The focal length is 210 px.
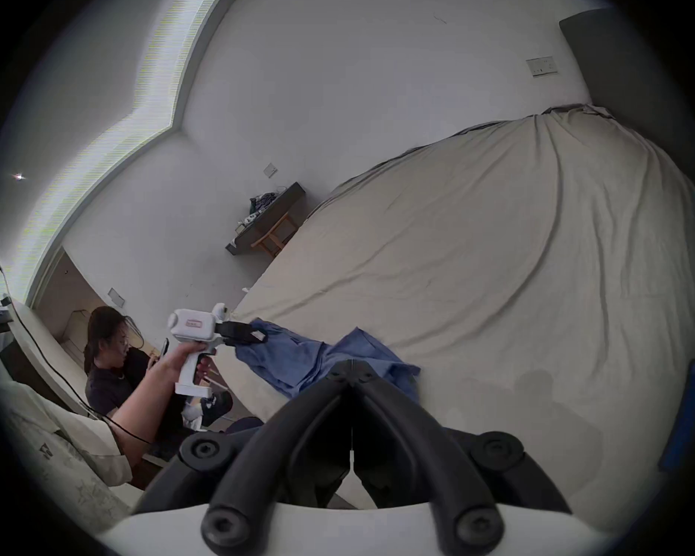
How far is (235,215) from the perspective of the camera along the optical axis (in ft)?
7.118

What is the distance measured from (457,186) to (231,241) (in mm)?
2256

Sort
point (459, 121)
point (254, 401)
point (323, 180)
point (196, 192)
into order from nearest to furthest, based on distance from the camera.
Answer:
point (254, 401)
point (459, 121)
point (323, 180)
point (196, 192)

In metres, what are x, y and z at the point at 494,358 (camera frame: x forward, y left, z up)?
(0.230, -0.199, -0.111)

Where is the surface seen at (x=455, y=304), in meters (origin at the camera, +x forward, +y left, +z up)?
(0.330, -0.184, -0.045)

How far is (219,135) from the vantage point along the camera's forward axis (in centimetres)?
155.6

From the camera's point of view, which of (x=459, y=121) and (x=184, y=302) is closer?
(x=459, y=121)

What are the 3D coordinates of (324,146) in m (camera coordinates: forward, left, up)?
(1.366, 0.170, 0.968)

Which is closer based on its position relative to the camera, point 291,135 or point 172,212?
point 291,135

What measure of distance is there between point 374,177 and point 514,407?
1.259 meters

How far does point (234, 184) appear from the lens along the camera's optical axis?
2.073 metres

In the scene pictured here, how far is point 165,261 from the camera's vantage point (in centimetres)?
164.1

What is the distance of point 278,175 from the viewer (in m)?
1.757

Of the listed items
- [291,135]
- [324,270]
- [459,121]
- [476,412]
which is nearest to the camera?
[476,412]

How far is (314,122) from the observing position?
1227 mm

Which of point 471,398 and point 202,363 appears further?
point 202,363

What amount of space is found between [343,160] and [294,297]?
3.828 ft

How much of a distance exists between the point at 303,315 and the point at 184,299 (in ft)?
6.384

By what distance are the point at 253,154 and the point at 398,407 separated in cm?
218.1

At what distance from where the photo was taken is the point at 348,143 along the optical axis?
127.6 cm

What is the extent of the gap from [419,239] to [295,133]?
1.429 m

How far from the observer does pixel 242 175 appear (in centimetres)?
191.5

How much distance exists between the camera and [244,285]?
2240mm
